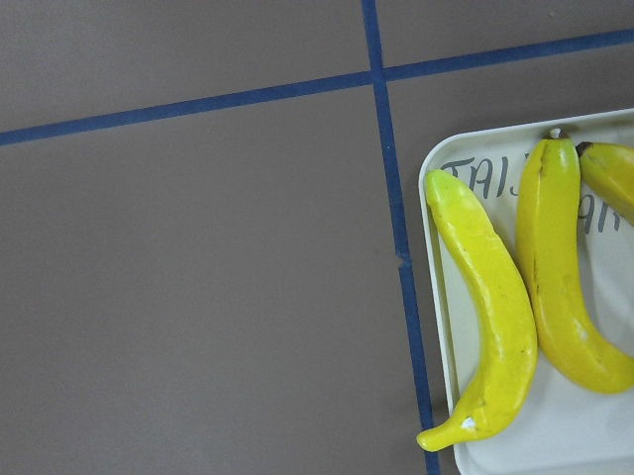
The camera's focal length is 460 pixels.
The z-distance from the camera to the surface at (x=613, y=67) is 0.328 m.
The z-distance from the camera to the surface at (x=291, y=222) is 0.346 m.
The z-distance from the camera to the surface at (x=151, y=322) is 0.357 m.
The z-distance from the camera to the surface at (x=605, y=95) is 0.330 m.
